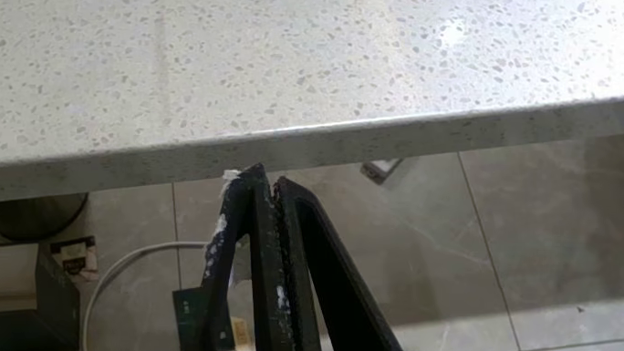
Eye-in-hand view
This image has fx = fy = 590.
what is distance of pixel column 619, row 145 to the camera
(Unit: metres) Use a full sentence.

Relative to the camera, pixel column 619, row 145 sits at a depth of 1.366 m.

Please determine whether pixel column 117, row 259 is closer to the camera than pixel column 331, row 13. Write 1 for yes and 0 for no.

0

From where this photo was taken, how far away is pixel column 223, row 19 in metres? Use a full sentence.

From the viewpoint of this photo, pixel column 223, row 19 is 0.321 m away.

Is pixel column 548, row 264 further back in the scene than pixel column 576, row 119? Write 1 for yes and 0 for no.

1

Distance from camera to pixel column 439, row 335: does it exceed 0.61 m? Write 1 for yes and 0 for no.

1

